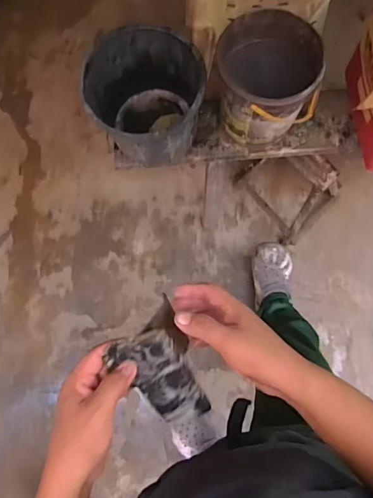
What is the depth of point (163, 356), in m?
0.427
